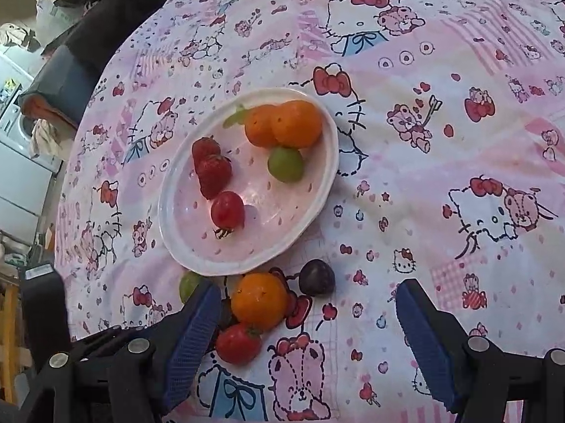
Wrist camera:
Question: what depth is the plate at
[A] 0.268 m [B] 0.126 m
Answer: A

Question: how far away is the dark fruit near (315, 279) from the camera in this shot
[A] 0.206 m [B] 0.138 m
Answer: A

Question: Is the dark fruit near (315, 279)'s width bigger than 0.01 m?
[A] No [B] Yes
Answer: B

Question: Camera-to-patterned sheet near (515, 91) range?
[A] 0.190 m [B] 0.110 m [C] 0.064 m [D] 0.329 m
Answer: A

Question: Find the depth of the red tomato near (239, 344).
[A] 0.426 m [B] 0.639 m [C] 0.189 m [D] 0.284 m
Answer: C

